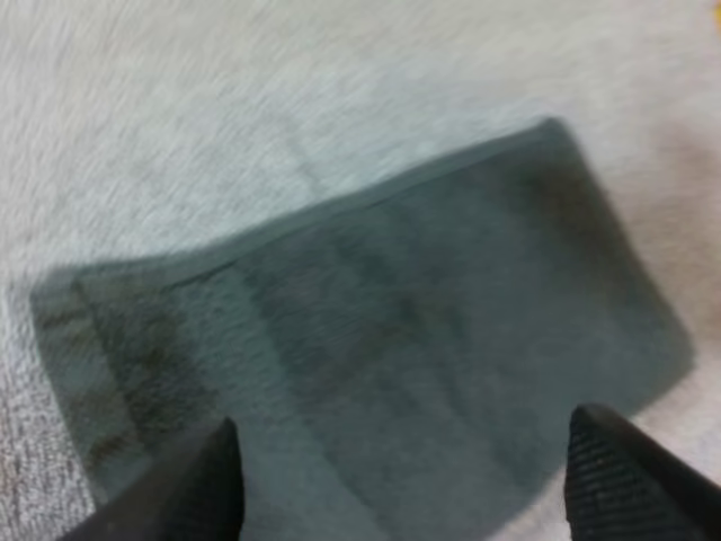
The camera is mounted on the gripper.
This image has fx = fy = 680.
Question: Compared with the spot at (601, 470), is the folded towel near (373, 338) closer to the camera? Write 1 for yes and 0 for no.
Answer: 0

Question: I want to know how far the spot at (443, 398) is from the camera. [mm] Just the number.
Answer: 278

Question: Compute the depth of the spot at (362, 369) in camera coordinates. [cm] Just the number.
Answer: 26

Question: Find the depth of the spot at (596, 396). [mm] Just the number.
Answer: 329

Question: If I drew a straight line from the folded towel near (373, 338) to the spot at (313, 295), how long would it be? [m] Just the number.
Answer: 0.03

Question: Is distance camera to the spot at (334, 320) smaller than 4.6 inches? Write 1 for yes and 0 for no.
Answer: 0

